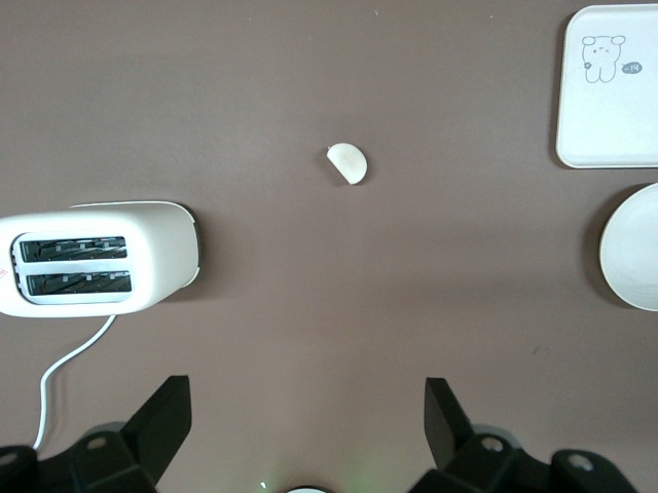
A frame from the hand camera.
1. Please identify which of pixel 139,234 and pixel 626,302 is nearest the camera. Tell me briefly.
It's pixel 139,234.
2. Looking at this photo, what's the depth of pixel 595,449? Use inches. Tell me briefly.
The camera is 26.2 inches from pixel 595,449.
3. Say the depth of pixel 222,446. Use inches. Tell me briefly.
Maybe 26.4 inches.
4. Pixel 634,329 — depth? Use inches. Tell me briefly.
24.9 inches from the camera.
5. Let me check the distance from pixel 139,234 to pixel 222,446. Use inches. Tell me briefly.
~16.2 inches
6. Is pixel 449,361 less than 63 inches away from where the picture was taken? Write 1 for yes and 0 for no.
1
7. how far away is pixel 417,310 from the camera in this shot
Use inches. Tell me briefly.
Its depth is about 24.8 inches.
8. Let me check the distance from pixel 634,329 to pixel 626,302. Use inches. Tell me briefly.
Straight line: 2.6 inches.
